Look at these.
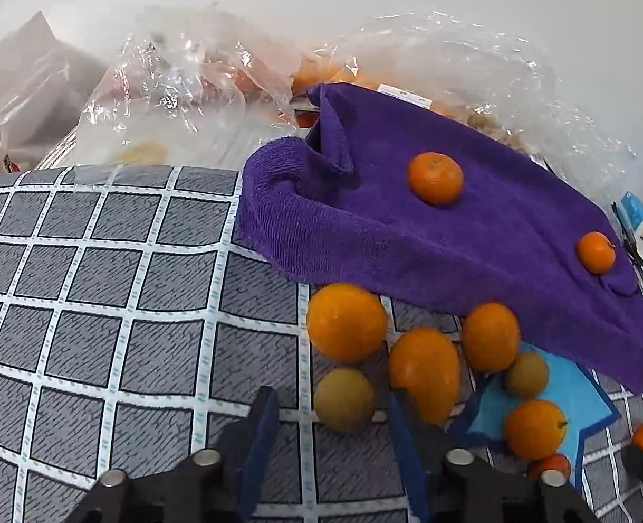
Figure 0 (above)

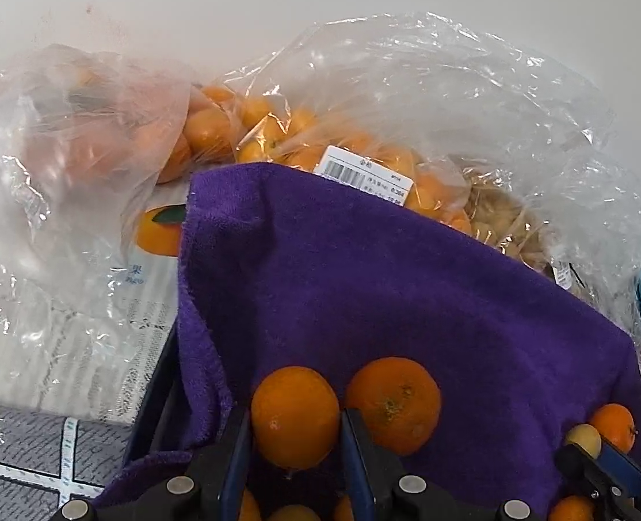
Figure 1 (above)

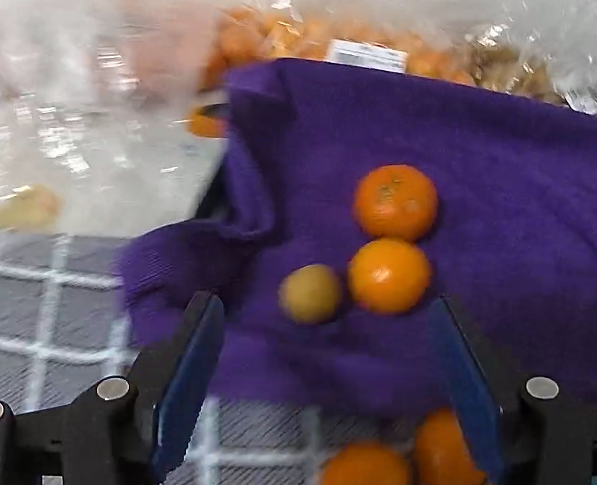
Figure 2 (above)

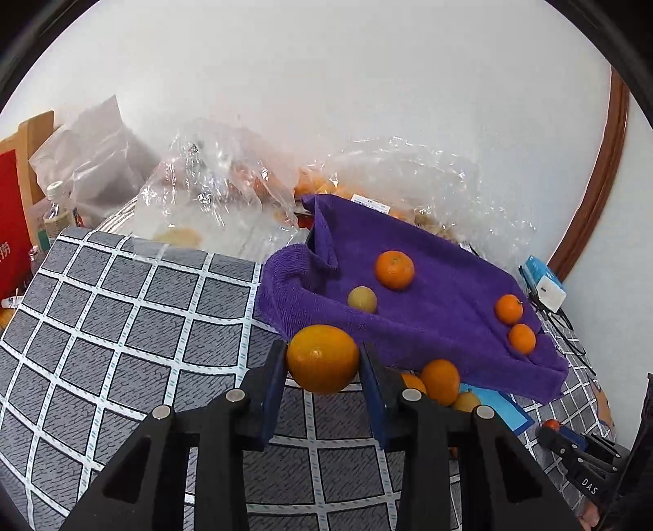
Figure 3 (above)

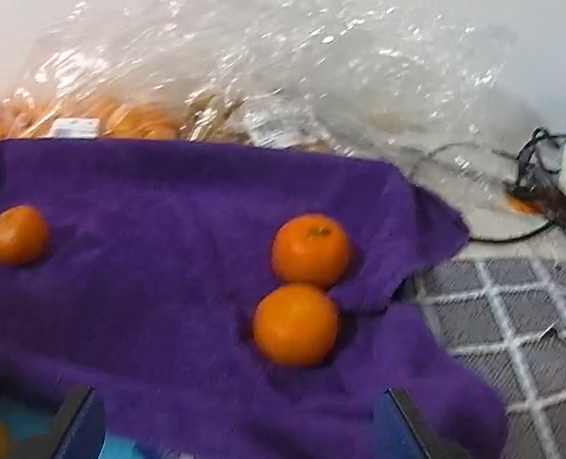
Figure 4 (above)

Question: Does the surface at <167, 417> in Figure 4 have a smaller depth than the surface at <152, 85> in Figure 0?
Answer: Yep

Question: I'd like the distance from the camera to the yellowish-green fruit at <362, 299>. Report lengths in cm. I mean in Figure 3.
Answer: 19.1

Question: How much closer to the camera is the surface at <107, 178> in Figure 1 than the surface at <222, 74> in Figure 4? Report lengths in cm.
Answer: 26.2

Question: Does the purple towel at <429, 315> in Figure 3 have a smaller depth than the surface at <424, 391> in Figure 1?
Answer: Nope

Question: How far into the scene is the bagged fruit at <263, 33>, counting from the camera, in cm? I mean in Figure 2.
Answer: 31.9

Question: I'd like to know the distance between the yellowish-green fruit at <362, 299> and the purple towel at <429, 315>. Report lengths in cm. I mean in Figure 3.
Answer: 8.8

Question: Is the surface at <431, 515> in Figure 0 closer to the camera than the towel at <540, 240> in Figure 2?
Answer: Yep

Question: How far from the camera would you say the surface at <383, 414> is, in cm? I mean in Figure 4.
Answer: 10.0

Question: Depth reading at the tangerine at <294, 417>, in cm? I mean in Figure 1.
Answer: 10.1

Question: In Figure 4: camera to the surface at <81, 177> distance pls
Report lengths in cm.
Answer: 34.8

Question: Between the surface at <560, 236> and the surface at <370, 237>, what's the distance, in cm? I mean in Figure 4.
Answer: 16.3

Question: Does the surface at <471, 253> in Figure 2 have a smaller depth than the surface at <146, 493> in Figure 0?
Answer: Nope

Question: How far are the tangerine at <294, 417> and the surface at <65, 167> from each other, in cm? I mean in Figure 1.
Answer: 15.0

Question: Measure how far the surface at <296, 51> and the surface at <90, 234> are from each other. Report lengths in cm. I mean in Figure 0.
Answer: 26.0

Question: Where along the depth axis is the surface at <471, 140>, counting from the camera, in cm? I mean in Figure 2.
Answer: 27.8

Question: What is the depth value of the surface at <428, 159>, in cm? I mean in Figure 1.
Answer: 24.0

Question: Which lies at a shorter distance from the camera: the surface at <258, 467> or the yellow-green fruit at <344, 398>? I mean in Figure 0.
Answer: surface at <258, 467>

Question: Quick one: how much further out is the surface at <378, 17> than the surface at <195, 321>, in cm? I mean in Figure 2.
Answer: 21.4

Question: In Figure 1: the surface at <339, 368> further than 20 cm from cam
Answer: Nope

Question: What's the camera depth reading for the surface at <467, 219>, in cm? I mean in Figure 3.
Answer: 38.4

